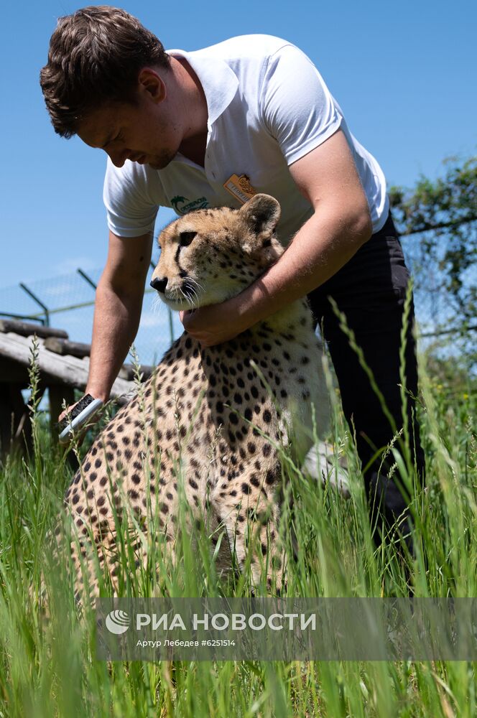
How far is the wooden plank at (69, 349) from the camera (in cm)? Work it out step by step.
Edges: (43, 343), (90, 351)
Real size ≈ 35.1 cm
Apparent size = √((90 - 43)² + (351 - 343)²) = 48 px
Focal length ≈ 680 px
Distance = focal length × real size / apparent size = 680 × 35.1 / 48 = 497.2 cm
